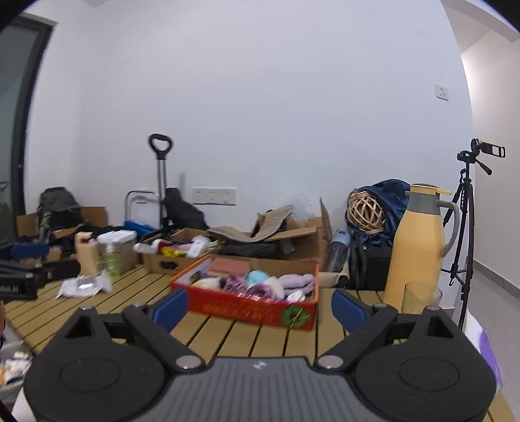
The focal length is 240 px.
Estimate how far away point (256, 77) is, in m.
1.09
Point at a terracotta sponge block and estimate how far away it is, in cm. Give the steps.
Location: (223, 267)
Edge pixels: (209, 266), (250, 268)
Apparent size = √((250 − 209)² + (268 − 266)²) = 41 px
Real size ≈ 10.7 cm
Distance from the camera = focal length × real size / apparent size = 240 × 10.7 / 41 = 62.6 cm
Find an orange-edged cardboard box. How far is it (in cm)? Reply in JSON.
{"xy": [246, 308], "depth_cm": 47.0}
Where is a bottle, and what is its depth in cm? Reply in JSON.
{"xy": [338, 248], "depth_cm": 79.0}
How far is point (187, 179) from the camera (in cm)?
128.4
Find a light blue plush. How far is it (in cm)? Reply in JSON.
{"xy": [257, 276], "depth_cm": 62.7}
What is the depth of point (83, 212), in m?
1.39
